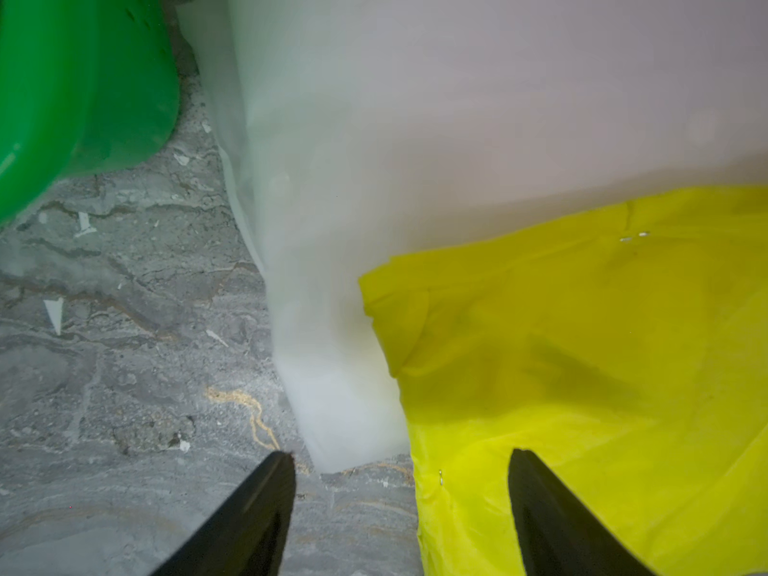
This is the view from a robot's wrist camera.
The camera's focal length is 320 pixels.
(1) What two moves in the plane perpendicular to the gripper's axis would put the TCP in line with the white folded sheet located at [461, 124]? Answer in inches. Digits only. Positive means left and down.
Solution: (-0.7, -3.3)
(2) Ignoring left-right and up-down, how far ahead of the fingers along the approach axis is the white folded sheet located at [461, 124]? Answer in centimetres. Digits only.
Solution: 6.2
